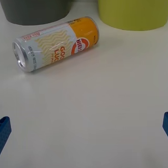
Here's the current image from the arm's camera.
Input: Width of the can @ (57,43) please. Answer in a sentence.
Output: The real width of the can @ (57,43) is roughly 5.4 cm.
Input: How long is the can @ (57,43)? Answer in a sentence.
Output: At full length, the can @ (57,43) measures close to 14.0 cm.
Input: What's the camera depth reading for the can @ (57,43)? Answer in a sentence.
Output: The distance from the camera to the can @ (57,43) comes out to 30.7 cm.
